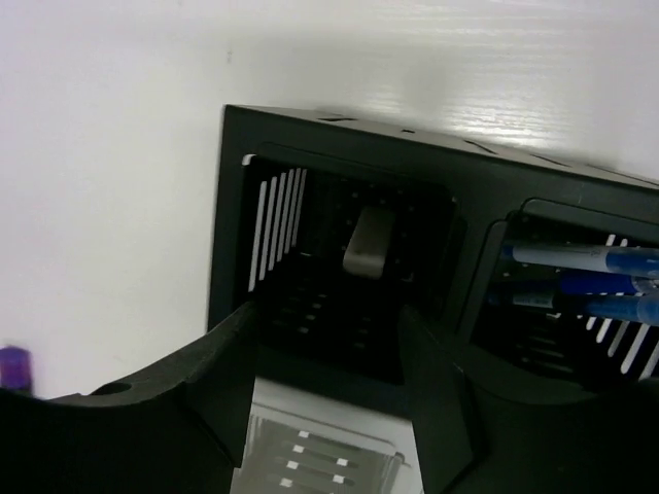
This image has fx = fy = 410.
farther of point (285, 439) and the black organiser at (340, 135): point (285, 439)
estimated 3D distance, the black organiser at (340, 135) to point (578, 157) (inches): 6.9
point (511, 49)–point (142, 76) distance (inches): 9.3
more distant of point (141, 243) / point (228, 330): point (141, 243)
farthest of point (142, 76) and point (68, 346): point (68, 346)
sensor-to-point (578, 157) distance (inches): 9.4
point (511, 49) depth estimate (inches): 9.0
